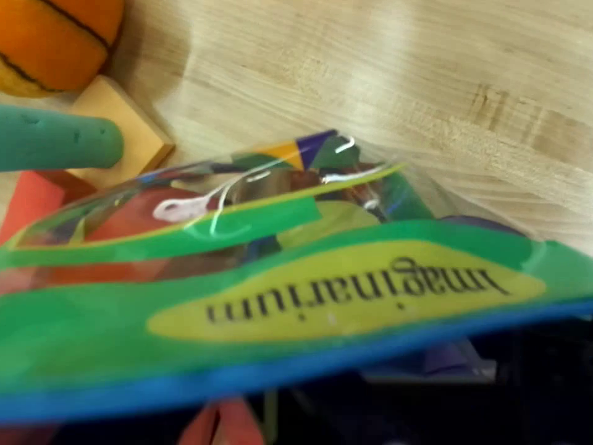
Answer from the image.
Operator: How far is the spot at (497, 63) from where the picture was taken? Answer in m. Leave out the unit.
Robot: 0.304
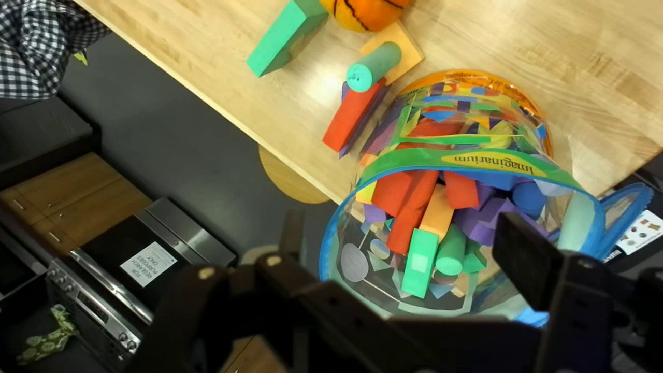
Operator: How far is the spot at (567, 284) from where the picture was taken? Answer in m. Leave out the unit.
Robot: 0.100
